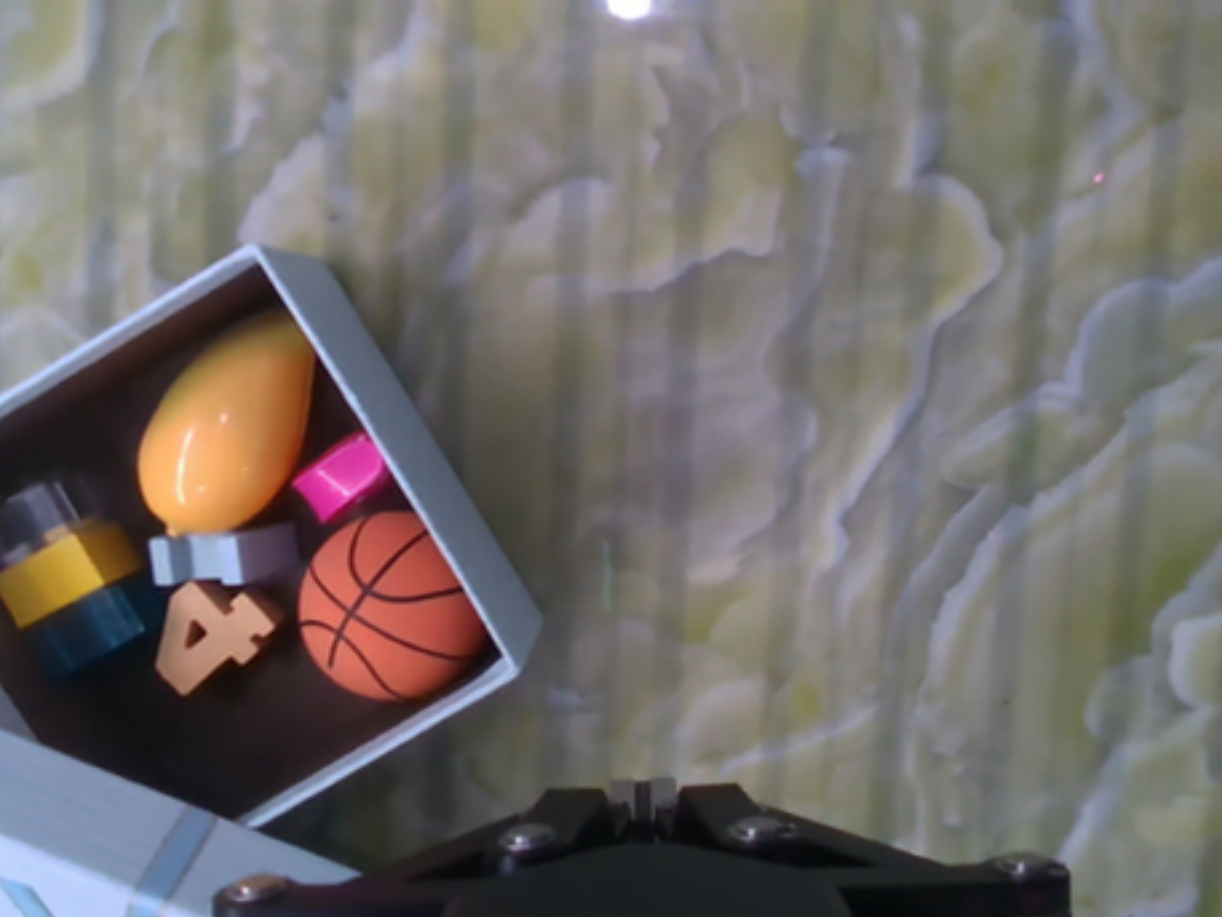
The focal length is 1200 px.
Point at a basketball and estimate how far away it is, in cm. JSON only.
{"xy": [391, 605], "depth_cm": 36.3}
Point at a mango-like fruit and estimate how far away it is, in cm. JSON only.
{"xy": [223, 429], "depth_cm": 38.3}
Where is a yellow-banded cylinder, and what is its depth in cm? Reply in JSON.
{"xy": [60, 570], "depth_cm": 38.8}
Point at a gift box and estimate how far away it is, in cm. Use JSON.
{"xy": [204, 536], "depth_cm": 39.5}
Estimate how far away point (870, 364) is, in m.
0.42
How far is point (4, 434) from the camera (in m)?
0.39
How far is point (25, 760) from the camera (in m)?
0.35
